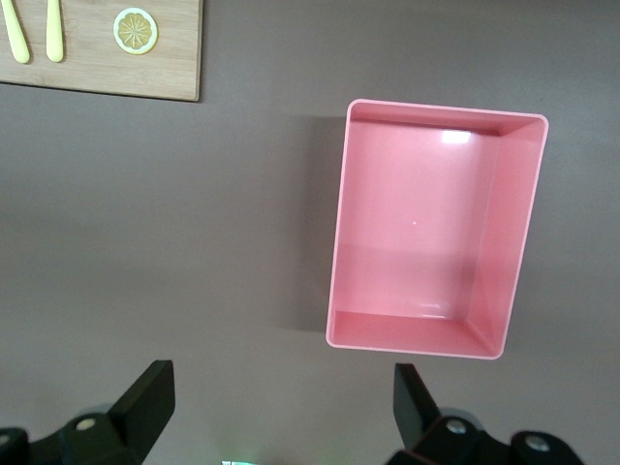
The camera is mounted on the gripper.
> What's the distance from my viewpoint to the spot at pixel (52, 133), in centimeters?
about 55.7 cm
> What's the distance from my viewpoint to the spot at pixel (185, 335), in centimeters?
about 61.9 cm
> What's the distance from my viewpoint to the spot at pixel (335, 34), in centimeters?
about 52.2 cm
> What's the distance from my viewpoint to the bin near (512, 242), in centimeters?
about 49.9 cm
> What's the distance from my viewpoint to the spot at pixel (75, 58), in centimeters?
about 52.9 cm
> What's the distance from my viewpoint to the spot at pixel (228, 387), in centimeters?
about 63.6 cm
